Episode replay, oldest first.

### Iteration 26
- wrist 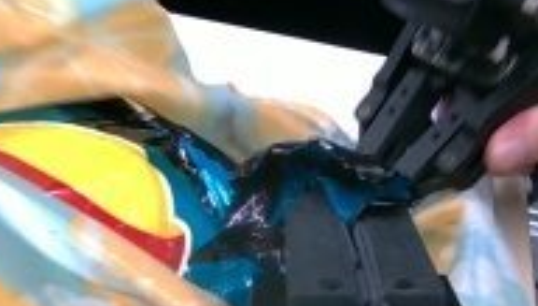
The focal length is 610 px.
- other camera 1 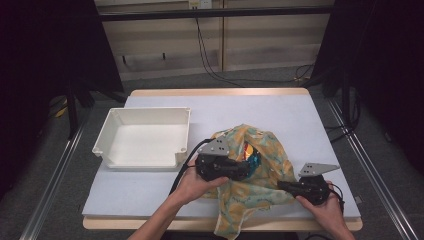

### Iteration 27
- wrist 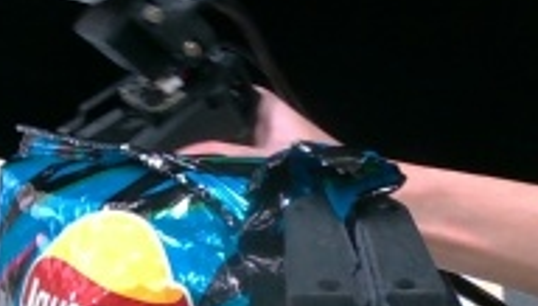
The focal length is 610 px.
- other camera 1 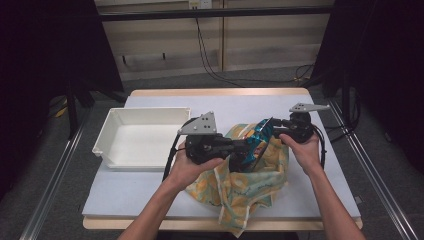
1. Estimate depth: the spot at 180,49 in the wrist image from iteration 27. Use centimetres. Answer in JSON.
{"estimate_cm": 25.7}
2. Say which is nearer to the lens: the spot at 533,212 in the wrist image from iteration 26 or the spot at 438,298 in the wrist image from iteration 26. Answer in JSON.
{"estimate": "spot at 438,298 in the wrist image from iteration 26"}
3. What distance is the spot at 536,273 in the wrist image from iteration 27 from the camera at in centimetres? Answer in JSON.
{"estimate_cm": 30.6}
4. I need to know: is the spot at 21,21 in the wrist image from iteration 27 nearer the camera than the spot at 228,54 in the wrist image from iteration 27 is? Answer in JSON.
{"estimate": false}
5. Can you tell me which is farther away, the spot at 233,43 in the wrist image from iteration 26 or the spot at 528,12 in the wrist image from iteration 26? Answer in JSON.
{"estimate": "spot at 233,43 in the wrist image from iteration 26"}
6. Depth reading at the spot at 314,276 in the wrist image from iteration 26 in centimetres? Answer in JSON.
{"estimate_cm": 8.4}
